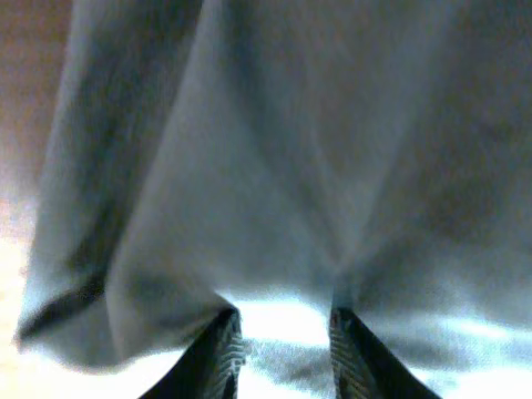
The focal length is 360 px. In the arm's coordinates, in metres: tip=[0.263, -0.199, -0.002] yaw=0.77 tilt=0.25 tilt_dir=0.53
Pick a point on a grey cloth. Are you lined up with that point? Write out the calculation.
Grey cloth: pixel (361, 155)
Spot straight below the gripper: (276, 306)
Error right in the picture ≈ 0.021 m
Error up in the picture ≈ 0.044 m
Picture right, in the arm's axes = (cos(yaw), sin(yaw)) = (cos(0.77), sin(0.77)) = (0.718, 0.696)
Picture up, in the arm's axes = (-sin(yaw), cos(yaw)) = (-0.696, 0.718)
Move = error right × picture right + error up × picture up = 0.021 × (0.718, 0.696) + 0.044 × (-0.696, 0.718) = (-0.016, 0.046) m
New position = tip + move = (0.263, -0.199) + (-0.016, 0.046) = (0.247, -0.153) m
Distance to move = √((-0.016)² + 0.046²) = 0.049 m
Lined up (within 0.02 m)? 0.049 ≥ 0.02, so no
